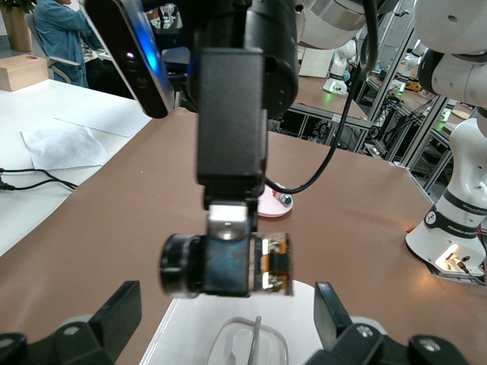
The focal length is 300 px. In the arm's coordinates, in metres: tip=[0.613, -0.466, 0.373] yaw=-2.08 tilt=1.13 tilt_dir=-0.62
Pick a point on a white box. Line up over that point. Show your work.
White box: at (228, 334)
Where the gripper would land: below the picture
Error right in the picture ≈ 0.034 m
Error up in the picture ≈ 0.115 m
Picture right, in the arm's axes = (cos(yaw), sin(yaw)) = (cos(-2.08), sin(-2.08)) = (-0.487, -0.873)
Picture up, in the arm's axes = (-sin(yaw), cos(yaw)) = (0.873, -0.487)
Move = error right × picture right + error up × picture up = 0.034 × (-0.487, -0.873) + 0.115 × (0.873, -0.487) = (0.084, -0.086) m
New position = tip + move = (0.613, -0.466) + (0.084, -0.086) = (0.697, -0.552) m
Distance to move = √(0.084² + (-0.086)²) = 0.120 m
Lined up already (within 0.02 m)? 0.120 ≥ 0.02, so no
